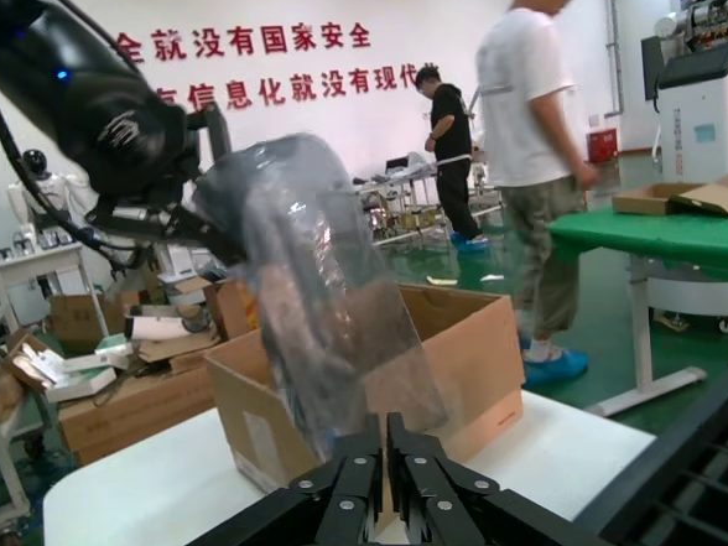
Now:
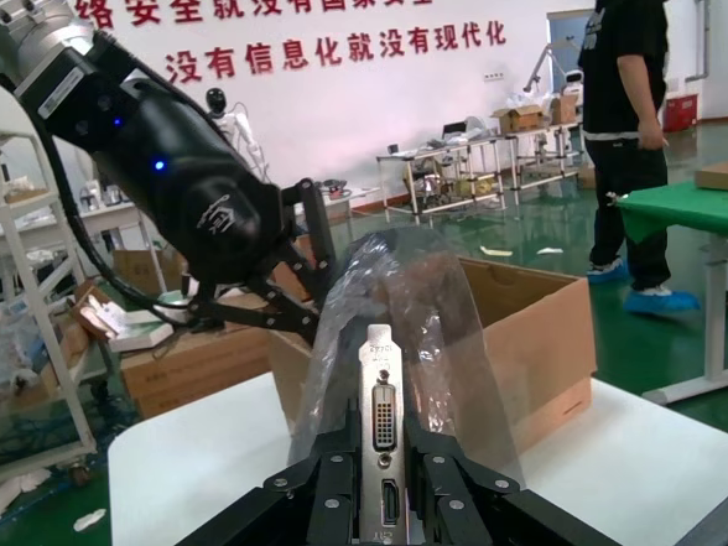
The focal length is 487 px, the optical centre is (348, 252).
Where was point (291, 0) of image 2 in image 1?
[233, 43]
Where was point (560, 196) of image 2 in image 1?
[501, 225]
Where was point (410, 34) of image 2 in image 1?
[351, 75]
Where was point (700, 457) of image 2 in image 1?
[617, 454]
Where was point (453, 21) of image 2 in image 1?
[391, 63]
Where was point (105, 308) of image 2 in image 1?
[41, 357]
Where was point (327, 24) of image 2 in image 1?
[269, 65]
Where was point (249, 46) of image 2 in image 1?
[192, 87]
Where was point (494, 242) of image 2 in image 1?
[440, 271]
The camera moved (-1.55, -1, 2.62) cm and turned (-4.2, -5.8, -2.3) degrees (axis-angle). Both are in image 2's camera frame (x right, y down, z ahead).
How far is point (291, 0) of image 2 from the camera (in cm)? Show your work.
Same point in image 1: (233, 43)
Lens distortion: small
Without the rotation = (233, 43) rotated by (4.2, 5.8, 2.3) degrees = (290, 0)
Shift in x = 290 - 291 = -1 px, too small to triangulate
Estimated depth: about 512.2 cm
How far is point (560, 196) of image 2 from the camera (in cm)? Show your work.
Same point in image 1: (501, 225)
Lens distortion: small
Without the rotation = (501, 225) rotated by (4.2, 5.8, 2.3) degrees = (560, 195)
Shift in y = 195 - 196 = -1 px, too small to triangulate
Estimated depth: about 486.8 cm
